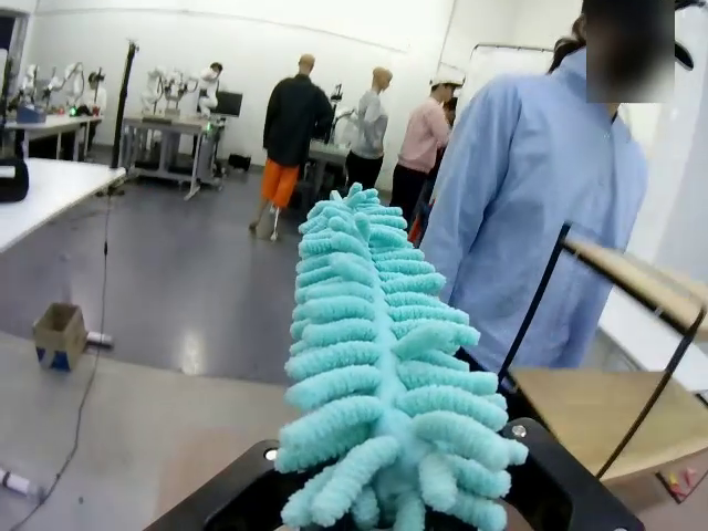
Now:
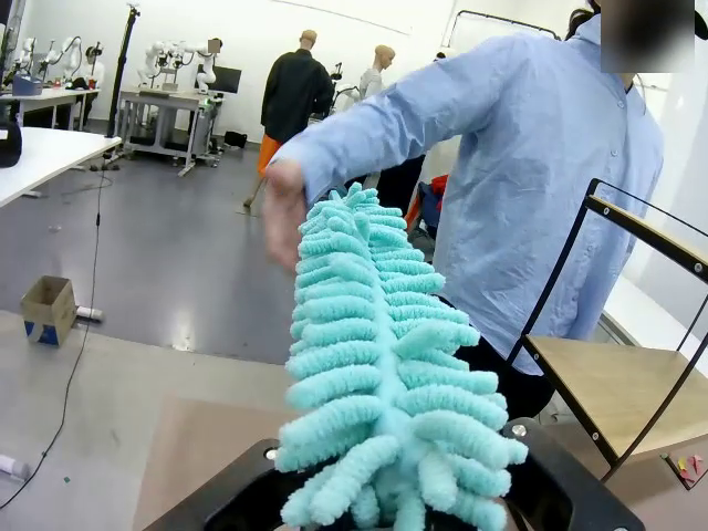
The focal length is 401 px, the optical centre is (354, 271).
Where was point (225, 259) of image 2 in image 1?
[231, 283]
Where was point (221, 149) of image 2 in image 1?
[226, 172]
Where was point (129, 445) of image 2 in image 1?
[142, 467]
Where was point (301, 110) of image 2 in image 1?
[302, 134]
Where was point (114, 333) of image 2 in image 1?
[124, 358]
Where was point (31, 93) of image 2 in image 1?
[35, 121]
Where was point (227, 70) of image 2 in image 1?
[228, 94]
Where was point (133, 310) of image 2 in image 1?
[142, 335]
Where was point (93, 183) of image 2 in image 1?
[100, 209]
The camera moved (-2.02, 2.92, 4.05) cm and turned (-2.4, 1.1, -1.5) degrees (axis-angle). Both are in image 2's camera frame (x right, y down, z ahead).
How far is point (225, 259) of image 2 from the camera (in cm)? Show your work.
Match in image 1: (231, 283)
Lens distortion: small
With the camera's turn undone = (231, 283) rotated by (2.4, -1.1, 1.5) degrees = (222, 263)
Shift in y = 263 - 259 = 4 px, too small to triangulate
Estimated depth ≈ 267.0 cm
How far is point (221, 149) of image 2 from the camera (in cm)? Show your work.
Match in image 1: (226, 172)
Lens distortion: too large to triangulate
Estimated depth ≈ 540.5 cm
